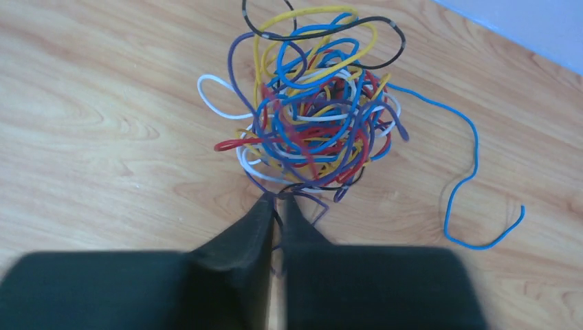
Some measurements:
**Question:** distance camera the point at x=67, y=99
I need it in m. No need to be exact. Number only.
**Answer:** 0.16

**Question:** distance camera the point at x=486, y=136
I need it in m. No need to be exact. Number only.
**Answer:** 0.20

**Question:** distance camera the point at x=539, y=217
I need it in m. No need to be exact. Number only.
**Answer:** 0.21

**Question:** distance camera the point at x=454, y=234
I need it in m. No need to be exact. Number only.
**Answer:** 0.20

